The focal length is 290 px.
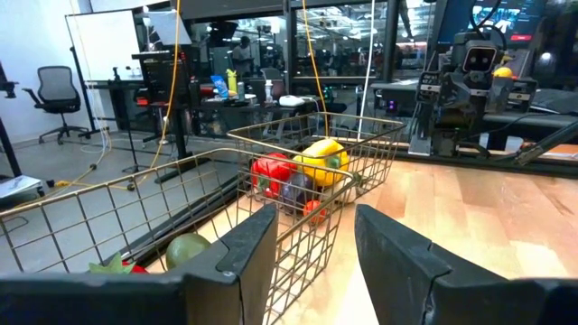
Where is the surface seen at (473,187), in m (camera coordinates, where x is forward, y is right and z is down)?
(0.568, 0.356, 0.042)

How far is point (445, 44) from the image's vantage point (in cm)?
98.6

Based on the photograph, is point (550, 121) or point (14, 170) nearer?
point (550, 121)

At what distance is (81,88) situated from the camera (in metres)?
4.308

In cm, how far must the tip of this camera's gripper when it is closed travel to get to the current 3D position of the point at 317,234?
31.6

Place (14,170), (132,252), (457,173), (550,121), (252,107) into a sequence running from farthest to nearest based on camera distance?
1. (14,170)
2. (252,107)
3. (550,121)
4. (457,173)
5. (132,252)

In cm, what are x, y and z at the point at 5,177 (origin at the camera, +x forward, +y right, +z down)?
(268.0, -264.4, 10.8)

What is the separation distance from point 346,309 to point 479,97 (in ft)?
1.459

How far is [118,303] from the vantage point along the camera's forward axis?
0.119 ft

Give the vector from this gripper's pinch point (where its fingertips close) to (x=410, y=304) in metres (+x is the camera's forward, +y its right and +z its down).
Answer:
(-0.043, 0.017, 0.013)

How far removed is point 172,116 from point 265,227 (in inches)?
114.82

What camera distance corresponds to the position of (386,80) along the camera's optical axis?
1207 mm

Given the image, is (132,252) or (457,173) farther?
(457,173)

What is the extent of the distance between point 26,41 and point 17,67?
36.6 cm

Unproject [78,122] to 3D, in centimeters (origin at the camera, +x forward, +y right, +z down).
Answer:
(440.6, -325.0, -66.1)

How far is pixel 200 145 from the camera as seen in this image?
3.754m

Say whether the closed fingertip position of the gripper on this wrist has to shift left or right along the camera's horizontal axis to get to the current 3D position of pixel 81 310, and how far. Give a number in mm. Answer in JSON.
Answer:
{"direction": "left", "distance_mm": 37}

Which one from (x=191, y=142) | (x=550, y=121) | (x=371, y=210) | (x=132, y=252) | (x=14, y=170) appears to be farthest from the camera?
(x=191, y=142)

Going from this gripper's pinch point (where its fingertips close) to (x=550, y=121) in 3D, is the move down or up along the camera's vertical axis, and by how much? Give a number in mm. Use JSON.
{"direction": "up", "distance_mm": 143}

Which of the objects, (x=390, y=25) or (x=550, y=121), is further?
(x=390, y=25)

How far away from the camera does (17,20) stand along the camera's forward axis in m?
3.701

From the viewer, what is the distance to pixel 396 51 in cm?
116.5

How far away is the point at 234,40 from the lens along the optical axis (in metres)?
3.319

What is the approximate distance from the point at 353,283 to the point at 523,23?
1111mm

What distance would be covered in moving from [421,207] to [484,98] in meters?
0.226

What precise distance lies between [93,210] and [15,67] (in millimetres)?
3003

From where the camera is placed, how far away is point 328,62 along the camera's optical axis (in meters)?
3.451
